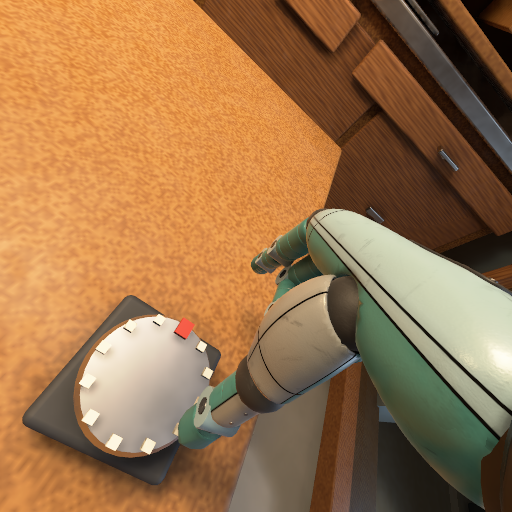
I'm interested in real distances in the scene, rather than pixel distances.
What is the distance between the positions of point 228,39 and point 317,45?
22.57 inches

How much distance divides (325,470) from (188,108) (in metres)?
1.594

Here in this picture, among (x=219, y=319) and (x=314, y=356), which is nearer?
(x=314, y=356)

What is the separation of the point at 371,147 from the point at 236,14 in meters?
0.775

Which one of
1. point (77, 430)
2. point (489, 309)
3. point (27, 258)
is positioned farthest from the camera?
point (27, 258)

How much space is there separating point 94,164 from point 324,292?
299mm

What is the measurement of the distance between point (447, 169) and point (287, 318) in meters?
1.331

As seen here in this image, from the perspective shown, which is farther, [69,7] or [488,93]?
[488,93]

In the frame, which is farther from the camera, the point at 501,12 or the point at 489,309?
the point at 501,12

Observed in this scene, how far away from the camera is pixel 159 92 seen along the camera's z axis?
38.3 cm

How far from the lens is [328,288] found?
8.9cm

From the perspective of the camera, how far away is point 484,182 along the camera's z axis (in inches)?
41.68

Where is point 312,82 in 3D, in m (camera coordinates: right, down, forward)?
(0.238, -0.731, 1.057)

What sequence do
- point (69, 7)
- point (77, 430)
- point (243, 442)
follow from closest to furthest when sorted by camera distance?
point (77, 430) → point (243, 442) → point (69, 7)

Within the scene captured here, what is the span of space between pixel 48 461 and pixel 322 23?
127.2 cm

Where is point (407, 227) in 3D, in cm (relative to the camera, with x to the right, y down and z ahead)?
(81.8, -15.4, 135.5)

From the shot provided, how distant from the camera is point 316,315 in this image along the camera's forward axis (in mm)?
85

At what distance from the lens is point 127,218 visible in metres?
0.271

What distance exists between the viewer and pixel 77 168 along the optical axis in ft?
0.867

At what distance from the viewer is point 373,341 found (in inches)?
2.72

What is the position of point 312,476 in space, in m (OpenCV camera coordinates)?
(0.293, 1.144, 1.303)

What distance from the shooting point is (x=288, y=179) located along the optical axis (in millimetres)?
476

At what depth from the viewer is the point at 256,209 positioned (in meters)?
0.390
